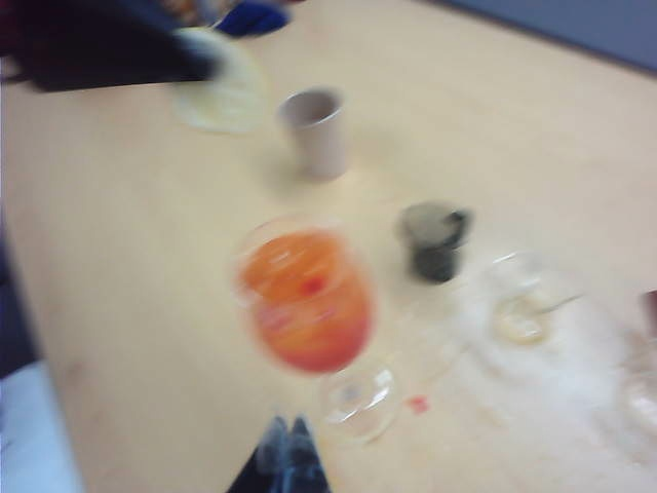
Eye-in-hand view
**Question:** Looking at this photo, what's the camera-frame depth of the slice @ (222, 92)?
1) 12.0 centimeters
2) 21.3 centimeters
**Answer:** 2

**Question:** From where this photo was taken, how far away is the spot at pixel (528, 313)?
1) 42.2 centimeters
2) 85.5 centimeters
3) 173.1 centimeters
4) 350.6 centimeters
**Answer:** 1

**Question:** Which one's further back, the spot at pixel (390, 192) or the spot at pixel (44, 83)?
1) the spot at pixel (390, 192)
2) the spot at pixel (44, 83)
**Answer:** 1

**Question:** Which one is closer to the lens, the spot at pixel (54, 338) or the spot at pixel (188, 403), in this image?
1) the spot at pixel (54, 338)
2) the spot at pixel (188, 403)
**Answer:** 2

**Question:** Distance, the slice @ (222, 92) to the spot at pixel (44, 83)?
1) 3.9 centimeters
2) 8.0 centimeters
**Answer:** 2

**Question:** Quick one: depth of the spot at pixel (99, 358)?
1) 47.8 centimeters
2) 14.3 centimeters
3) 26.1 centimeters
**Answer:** 1

